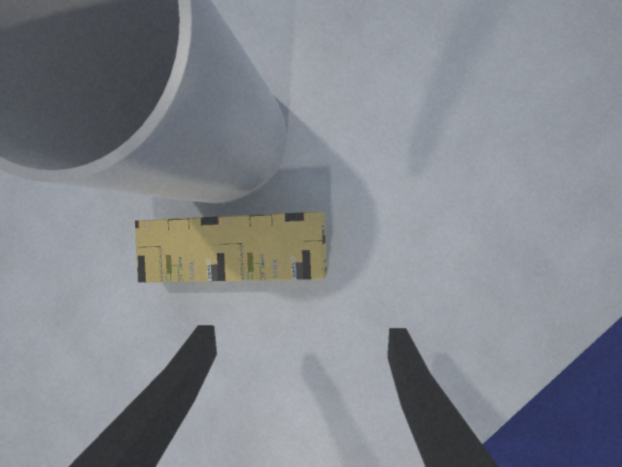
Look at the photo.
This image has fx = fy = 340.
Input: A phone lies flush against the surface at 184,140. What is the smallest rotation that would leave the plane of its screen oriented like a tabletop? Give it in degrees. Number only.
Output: 90
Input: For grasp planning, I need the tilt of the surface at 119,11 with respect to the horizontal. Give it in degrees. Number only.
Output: 90
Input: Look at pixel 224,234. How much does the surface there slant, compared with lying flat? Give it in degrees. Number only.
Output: 0
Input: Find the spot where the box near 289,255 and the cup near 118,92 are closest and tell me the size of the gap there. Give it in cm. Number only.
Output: 1
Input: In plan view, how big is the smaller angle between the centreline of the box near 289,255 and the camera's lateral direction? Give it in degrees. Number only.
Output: 2
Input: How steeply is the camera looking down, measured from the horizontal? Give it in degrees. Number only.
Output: 81
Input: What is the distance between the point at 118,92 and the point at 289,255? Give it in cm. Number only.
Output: 13
